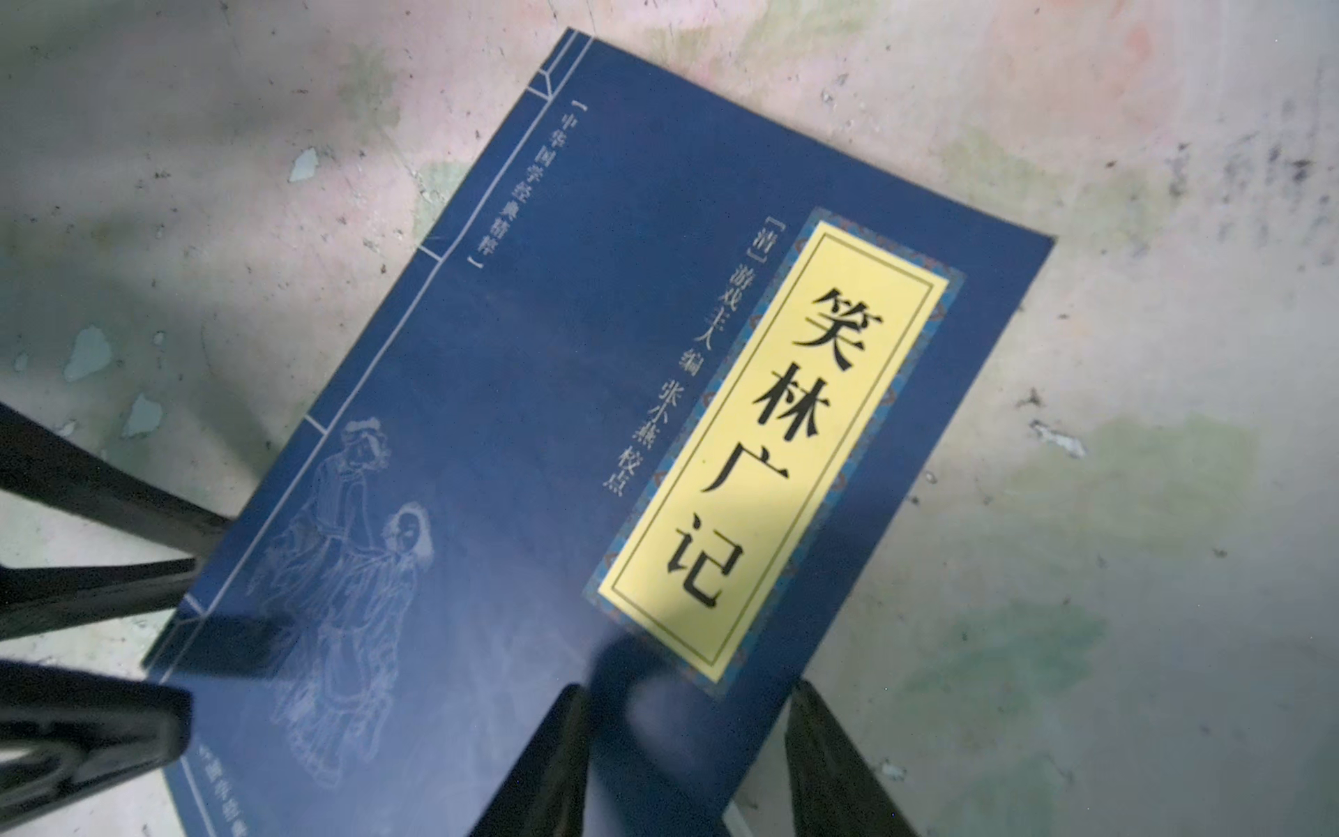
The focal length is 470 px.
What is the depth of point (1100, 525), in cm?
10.0
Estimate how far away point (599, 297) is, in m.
0.126
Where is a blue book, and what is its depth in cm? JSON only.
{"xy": [602, 460], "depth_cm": 11.8}
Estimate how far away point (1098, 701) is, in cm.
9.7
